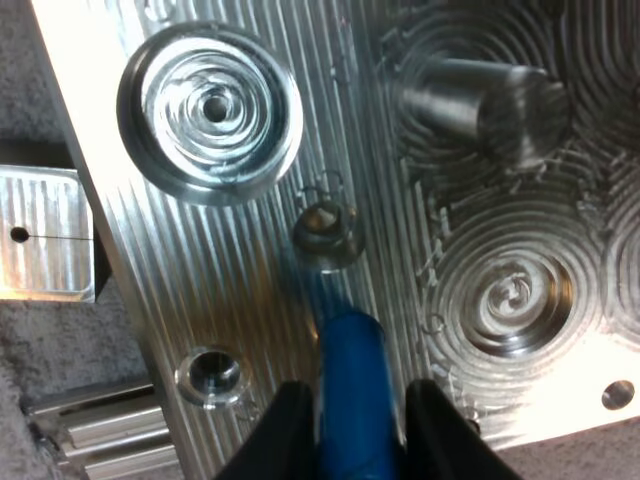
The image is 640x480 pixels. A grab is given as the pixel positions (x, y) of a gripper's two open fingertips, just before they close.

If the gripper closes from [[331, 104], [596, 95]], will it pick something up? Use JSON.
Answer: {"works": true}

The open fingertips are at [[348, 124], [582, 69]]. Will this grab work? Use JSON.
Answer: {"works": true}

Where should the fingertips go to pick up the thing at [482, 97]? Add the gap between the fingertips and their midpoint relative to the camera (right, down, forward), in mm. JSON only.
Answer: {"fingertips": [[432, 188], [502, 8]], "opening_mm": 39, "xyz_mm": [29, -31, 129]}

